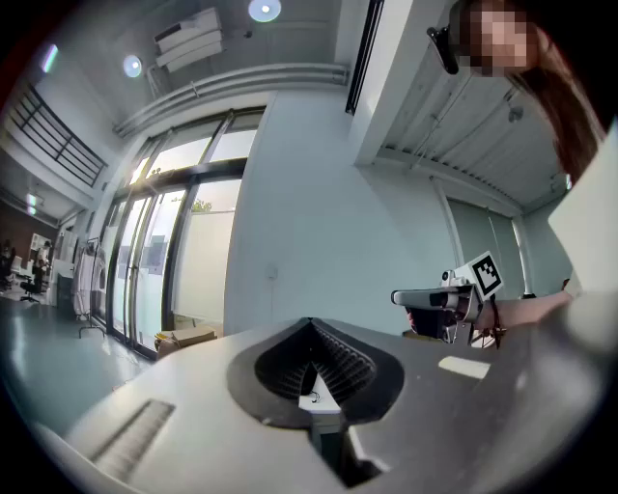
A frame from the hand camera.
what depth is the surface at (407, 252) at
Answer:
119.3 cm.
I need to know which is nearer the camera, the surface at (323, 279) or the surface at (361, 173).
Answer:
The surface at (323, 279).
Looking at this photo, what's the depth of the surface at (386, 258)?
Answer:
117.1 cm.
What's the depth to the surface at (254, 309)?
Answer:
103.2 cm.
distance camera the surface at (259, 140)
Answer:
156.1 cm.
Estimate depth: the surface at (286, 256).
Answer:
115.7 cm.
